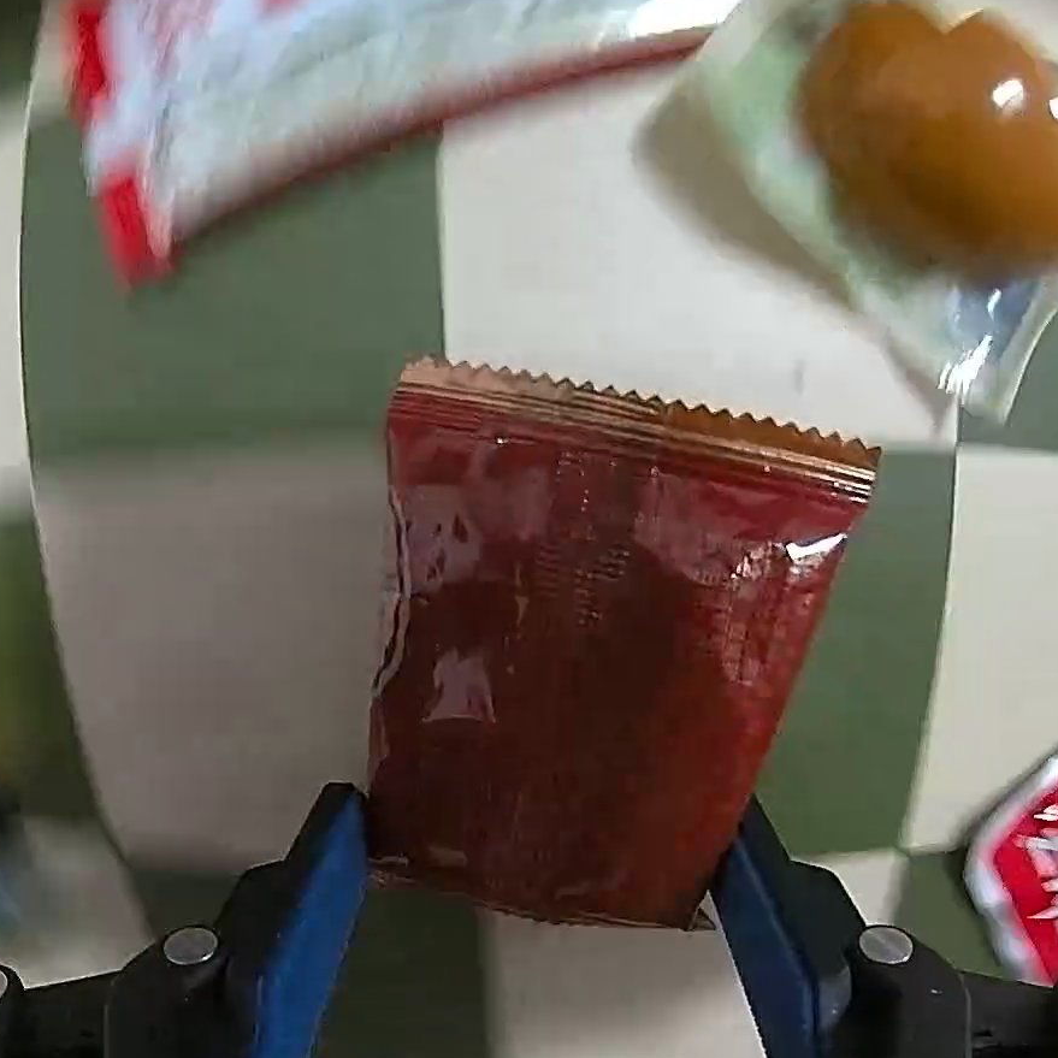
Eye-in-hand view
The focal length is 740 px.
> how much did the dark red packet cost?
can't tell from the photo
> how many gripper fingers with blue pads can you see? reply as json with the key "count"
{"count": 2}
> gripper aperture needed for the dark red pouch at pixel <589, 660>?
5.8 centimetres
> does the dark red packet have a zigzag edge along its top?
yes, it does
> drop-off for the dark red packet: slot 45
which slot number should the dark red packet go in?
slot 45
